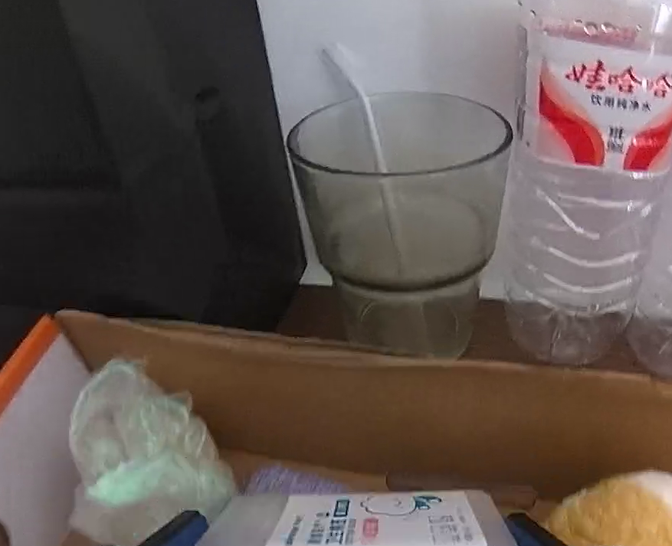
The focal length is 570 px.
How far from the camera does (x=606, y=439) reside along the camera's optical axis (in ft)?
0.53

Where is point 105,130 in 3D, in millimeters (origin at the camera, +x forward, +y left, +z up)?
(155, 67, 44)

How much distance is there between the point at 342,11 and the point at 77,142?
0.426ft

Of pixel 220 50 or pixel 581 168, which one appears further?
pixel 220 50

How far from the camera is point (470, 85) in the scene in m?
0.24

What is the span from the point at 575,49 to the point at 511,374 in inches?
4.26

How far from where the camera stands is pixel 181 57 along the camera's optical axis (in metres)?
0.19

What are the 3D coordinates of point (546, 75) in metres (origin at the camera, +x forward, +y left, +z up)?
(0.175, -0.069, 0.069)

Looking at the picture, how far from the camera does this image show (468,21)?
21.9 centimetres

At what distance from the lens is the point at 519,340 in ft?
0.85

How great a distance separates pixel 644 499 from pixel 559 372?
4.6cm

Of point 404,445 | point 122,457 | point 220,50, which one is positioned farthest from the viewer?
point 220,50

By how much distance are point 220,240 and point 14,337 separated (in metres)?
0.12

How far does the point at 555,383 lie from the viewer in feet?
0.52

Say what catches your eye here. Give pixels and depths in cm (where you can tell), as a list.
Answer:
- crumpled plastic bag [140,448]: 16.7 cm
- yellow plush toy [623,524]: 13.4 cm
- straw [373,131]: 24.1 cm
- purple cloth [286,482]

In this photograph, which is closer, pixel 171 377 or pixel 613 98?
pixel 613 98

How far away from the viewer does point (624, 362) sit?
24.6 centimetres

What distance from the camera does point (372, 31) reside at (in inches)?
9.23
